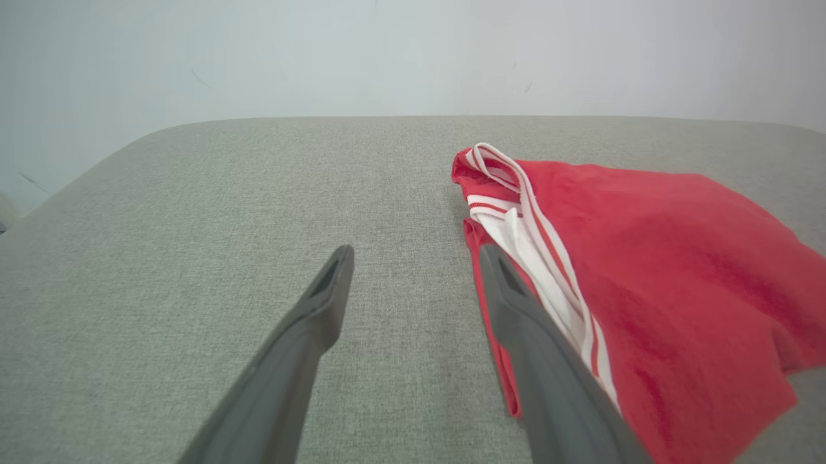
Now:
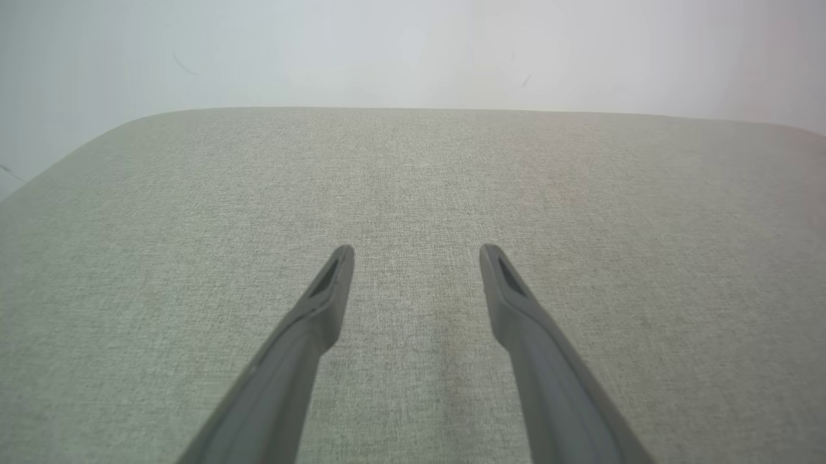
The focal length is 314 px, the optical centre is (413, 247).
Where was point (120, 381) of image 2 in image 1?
[163, 361]
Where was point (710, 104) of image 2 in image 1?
[711, 105]
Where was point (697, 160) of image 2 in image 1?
[694, 159]
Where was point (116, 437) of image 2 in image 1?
[161, 410]
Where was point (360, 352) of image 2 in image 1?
[378, 333]
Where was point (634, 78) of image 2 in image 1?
[634, 81]
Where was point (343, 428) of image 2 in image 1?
[365, 399]
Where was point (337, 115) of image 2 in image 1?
[349, 123]
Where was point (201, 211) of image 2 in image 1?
[228, 212]
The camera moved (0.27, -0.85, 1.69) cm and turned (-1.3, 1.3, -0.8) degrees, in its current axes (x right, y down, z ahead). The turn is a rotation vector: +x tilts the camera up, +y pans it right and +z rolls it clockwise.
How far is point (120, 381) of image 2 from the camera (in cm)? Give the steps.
Same point in image 1: (163, 361)
Lens distortion: too large to triangulate
Depth: about 13.8 cm
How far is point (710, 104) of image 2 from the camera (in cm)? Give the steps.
Same point in image 1: (711, 105)
Lens distortion: too large to triangulate
Depth: about 59.0 cm
